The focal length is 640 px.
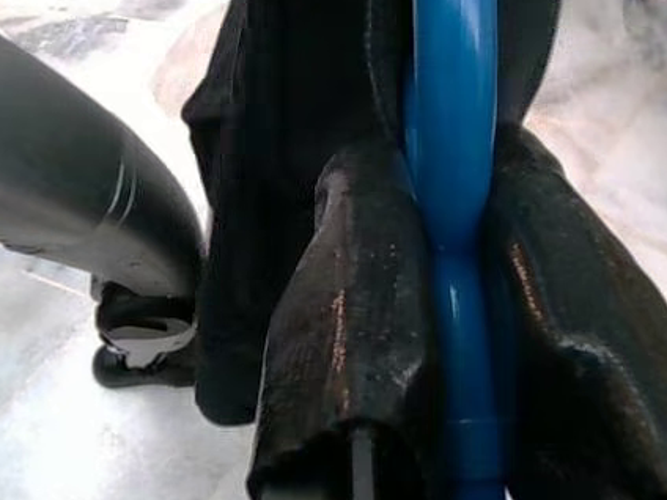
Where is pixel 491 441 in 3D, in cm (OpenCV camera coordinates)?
(1.7, 2.0, 6.7)

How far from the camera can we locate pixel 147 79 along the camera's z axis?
1104mm

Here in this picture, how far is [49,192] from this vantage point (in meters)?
0.31

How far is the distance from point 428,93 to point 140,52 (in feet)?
3.84

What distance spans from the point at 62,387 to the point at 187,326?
445 mm

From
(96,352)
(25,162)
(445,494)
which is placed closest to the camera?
(445,494)

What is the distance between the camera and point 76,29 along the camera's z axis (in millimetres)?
1140

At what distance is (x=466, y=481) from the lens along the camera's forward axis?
2.62 inches

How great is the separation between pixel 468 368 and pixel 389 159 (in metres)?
0.03

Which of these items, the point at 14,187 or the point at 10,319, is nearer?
the point at 14,187

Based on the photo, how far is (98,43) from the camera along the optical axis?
3.707 ft

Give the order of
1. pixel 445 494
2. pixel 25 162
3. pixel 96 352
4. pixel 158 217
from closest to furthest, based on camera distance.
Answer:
pixel 445 494 < pixel 25 162 < pixel 158 217 < pixel 96 352

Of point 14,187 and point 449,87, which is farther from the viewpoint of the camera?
point 14,187

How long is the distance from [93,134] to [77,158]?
0.052ft

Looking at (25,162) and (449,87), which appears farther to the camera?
(25,162)

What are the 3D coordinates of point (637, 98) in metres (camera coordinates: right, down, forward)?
(0.609, -0.303, 1.216)

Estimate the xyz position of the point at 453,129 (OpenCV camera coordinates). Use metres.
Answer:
(0.013, -0.013, 0.067)

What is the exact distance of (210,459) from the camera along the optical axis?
84.1 centimetres

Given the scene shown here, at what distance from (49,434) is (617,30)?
127.9 cm

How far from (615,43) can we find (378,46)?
1397 millimetres

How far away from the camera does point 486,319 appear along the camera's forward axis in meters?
0.07

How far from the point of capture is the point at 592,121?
1172mm

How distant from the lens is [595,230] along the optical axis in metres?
0.06
